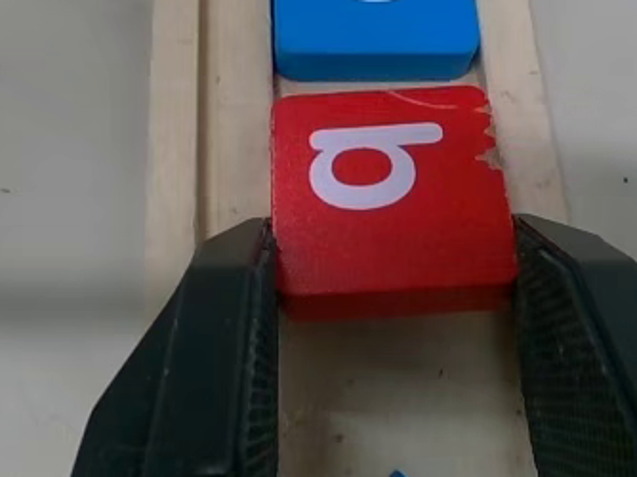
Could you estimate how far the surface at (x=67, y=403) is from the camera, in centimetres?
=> 10.5 cm or so.
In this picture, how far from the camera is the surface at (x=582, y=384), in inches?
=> That's 2.9 in.
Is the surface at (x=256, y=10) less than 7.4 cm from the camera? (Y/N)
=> N
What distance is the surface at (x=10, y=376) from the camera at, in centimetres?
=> Somewhere near 10.5 cm.
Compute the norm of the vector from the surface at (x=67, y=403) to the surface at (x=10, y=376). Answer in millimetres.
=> Best guess: 9 mm.
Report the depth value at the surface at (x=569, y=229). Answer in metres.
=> The depth is 0.092 m.
